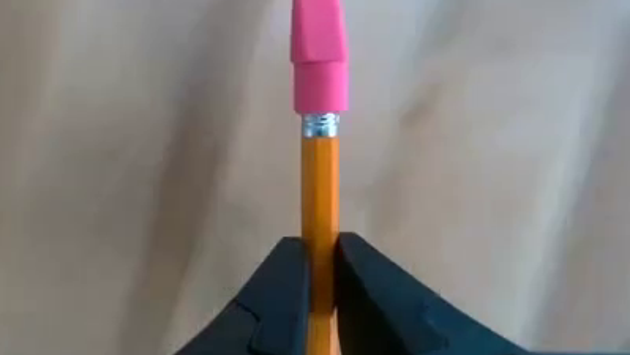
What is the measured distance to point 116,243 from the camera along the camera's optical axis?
12.0cm

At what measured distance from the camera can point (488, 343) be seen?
64 millimetres

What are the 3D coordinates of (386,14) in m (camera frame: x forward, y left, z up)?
(0.131, -0.018, 0.041)

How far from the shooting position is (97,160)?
0.387ft

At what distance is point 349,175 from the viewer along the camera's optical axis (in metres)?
0.13

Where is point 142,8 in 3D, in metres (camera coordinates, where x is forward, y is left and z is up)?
(0.118, 0.041, 0.040)

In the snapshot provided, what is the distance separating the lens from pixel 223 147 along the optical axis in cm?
12.4

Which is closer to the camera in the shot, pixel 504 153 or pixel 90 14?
pixel 90 14

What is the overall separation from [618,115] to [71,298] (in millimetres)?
150

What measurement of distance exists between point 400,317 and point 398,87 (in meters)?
0.07

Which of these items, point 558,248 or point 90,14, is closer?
point 90,14

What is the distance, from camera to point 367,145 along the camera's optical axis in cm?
13.2

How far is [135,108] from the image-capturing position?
0.391 feet

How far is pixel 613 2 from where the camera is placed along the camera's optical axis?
144 mm

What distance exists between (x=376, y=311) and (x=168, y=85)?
0.251 feet

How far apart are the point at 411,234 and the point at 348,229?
0.055 feet

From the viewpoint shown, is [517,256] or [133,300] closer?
[133,300]

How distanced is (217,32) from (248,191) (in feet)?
0.13

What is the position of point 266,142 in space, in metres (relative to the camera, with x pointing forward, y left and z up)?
(0.126, 0.012, 0.009)

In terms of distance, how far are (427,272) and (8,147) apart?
0.354 feet

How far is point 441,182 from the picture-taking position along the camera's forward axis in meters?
0.14
